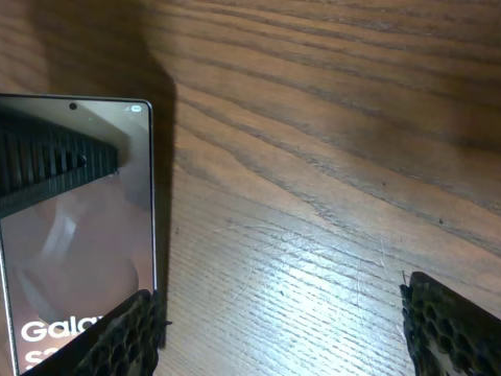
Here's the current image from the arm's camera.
<question>how much further forward from fingertips to the phone
Roughly is fine.</question>
<answer>The phone is 86 millimetres ahead.</answer>
<question>How far sideways must you move the gripper to be aligned with the phone? Roughly is fine.</question>
<answer>About 108 millimetres to the left.</answer>
